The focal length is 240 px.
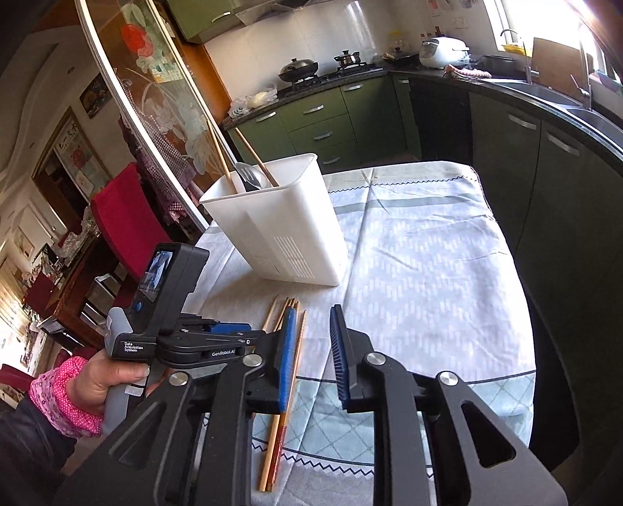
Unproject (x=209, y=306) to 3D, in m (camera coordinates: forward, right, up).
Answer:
(0.367, -0.166, -0.082)

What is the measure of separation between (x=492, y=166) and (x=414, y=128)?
0.83 m

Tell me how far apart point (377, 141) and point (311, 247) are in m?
1.74

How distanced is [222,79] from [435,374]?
238.7cm

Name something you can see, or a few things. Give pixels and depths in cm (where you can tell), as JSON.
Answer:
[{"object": "chopsticks", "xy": [299, 350]}, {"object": "table", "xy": [421, 249], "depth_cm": 29.4}, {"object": "holder", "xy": [288, 226], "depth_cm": 23.7}, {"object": "red chair", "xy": [121, 218], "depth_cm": 82.8}]

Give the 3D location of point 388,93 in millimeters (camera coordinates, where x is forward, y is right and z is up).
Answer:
(1363, 564, 1177)

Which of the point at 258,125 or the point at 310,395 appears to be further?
the point at 258,125

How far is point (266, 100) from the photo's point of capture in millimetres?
1562

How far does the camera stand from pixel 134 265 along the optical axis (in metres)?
0.90

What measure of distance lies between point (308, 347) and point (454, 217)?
0.894ft

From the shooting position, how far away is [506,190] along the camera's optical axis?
2.249ft

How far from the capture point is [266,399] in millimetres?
63

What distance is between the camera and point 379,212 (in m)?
0.37

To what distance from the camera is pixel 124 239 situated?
85.1 centimetres

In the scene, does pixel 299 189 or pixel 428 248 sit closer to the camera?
pixel 299 189

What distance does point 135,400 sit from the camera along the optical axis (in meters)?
0.14

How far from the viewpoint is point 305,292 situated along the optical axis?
0.32 m

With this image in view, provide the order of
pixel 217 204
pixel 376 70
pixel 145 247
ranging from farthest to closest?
pixel 376 70 → pixel 145 247 → pixel 217 204
